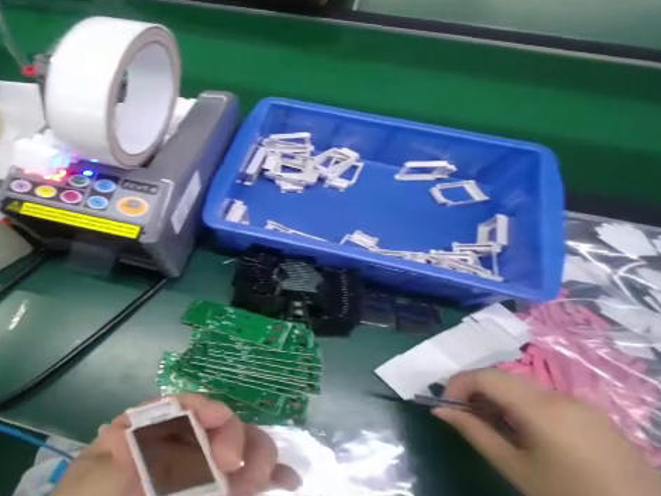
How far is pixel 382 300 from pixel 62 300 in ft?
0.850

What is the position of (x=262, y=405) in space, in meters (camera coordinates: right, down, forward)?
(-0.046, 0.136, 0.301)

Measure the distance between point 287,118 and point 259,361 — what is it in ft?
0.902

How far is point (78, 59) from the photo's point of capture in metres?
0.164

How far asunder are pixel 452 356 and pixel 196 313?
0.627 feet

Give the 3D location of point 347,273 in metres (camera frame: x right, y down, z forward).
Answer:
(0.010, 0.025, 0.361)

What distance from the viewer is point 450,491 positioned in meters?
0.365

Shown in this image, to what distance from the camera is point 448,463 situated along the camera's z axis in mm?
366

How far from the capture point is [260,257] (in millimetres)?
351

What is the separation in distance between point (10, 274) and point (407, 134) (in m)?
0.379

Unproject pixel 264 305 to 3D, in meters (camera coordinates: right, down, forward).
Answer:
(-0.052, 0.061, 0.356)

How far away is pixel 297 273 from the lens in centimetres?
35.1

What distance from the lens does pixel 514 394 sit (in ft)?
0.953

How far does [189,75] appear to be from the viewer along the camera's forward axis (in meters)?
0.631

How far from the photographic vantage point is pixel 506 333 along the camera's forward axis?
1.277 ft

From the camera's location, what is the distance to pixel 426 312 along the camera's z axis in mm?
395
